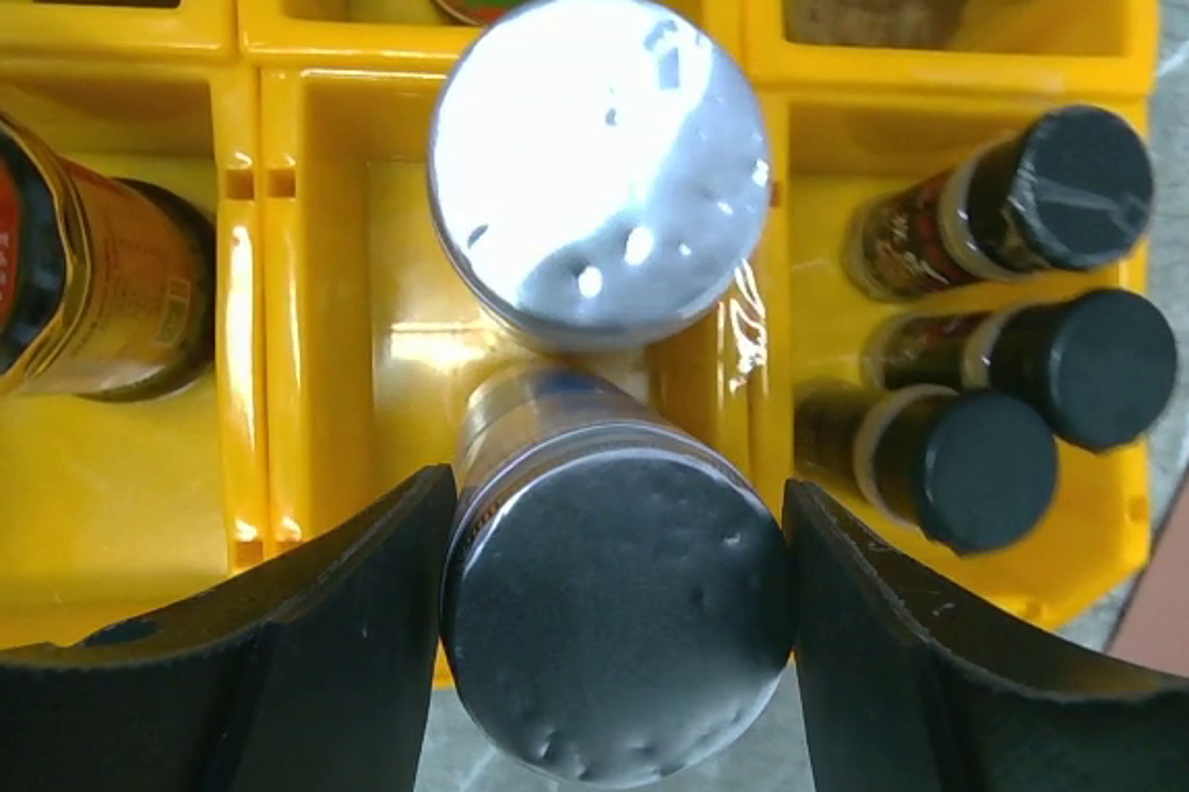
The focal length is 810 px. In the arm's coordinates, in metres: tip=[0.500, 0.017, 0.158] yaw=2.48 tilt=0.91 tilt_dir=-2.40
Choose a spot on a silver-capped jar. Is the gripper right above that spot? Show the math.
Silver-capped jar: at (600, 174)
Going straight down, the gripper lands at: (626, 494)
Gap right in the picture ≈ -0.008 m
Gap up in the picture ≈ 0.054 m
Picture right, in the arm's axes = (cos(yaw), sin(yaw)) = (cos(2.48), sin(2.48)) = (-0.789, 0.614)
Picture up, in the arm's axes = (-sin(yaw), cos(yaw)) = (-0.614, -0.789)
Move = gap right · picture right + gap up · picture up = -0.008 · (-0.789, 0.614) + 0.054 · (-0.614, -0.789) = (-0.027, -0.048) m
New position = tip + move = (0.500, 0.017) + (-0.027, -0.048) = (0.473, -0.031) m
Distance to move = √((-0.027)² + (-0.048)²) = 0.055 m
Lined up (within 0.02 m)? 0.055 ≥ 0.02, so no
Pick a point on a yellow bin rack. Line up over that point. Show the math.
Yellow bin rack: at (356, 362)
Going straight down, the gripper lands at: (626, 494)
Gap right in the picture ≈ -0.066 m
Gap up in the picture ≈ 0.030 m
Picture right, in the arm's axes = (cos(yaw), sin(yaw)) = (cos(2.48), sin(2.48)) = (-0.789, 0.614)
Picture up, in the arm's axes = (-sin(yaw), cos(yaw)) = (-0.614, -0.789)
Move = gap right · picture right + gap up · picture up = -0.066 · (-0.789, 0.614) + 0.030 · (-0.614, -0.789) = (0.034, -0.064) m
New position = tip + move = (0.500, 0.017) + (0.034, -0.064) = (0.534, -0.047) m
Distance to move = √(0.034² + (-0.064)²) = 0.072 m
Lined up before the move (within 0.02 m)? 0.072 ≥ 0.02, so no
